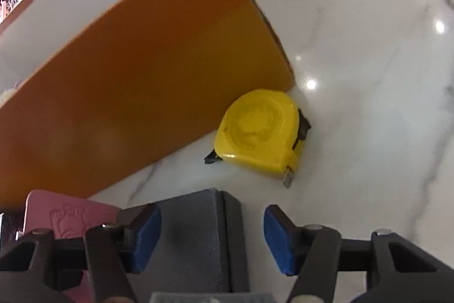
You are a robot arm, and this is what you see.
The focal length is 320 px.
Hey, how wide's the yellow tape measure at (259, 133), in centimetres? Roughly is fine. around 5 centimetres
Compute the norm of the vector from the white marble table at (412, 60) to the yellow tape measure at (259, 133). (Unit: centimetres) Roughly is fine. around 11 centimetres
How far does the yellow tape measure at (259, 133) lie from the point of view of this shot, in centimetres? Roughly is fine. around 19 centimetres
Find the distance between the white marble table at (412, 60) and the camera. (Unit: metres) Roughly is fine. around 0.18 metres
